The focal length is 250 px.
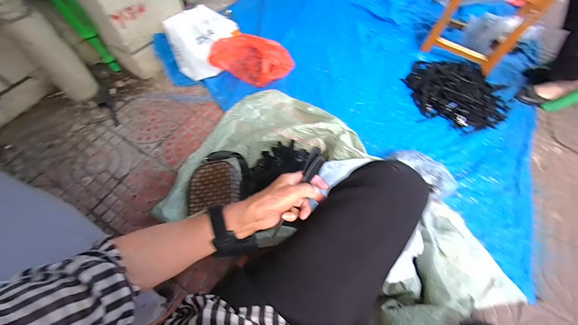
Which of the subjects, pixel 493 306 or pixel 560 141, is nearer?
pixel 493 306

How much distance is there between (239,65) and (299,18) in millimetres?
490

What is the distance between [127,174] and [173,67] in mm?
489

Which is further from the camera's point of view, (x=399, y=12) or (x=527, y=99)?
(x=399, y=12)

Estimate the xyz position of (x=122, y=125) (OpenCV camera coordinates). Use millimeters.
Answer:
(-633, -141, 949)

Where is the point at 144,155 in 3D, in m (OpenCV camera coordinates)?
(-0.516, -0.025, 0.895)

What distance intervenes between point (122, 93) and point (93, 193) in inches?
16.74

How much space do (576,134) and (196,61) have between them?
158.5cm

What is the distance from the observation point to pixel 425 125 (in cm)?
101.3

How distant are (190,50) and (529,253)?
1.360 m

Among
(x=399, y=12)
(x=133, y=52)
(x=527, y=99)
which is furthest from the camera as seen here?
(x=399, y=12)

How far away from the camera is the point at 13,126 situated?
0.895 m

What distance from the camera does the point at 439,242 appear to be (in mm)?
633

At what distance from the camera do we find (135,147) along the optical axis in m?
0.909

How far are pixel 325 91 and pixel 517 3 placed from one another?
1.026 metres

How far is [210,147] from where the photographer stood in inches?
33.88

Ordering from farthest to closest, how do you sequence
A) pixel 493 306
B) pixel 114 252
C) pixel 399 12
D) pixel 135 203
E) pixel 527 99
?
pixel 399 12 > pixel 527 99 > pixel 135 203 > pixel 493 306 > pixel 114 252

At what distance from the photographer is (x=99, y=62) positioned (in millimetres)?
1011

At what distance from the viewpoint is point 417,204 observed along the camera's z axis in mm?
376

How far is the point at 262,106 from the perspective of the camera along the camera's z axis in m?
1.001

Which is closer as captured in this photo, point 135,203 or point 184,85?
point 135,203

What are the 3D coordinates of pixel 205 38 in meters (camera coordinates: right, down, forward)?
(-0.345, -0.511, 1.031)

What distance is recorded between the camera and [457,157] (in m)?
0.940
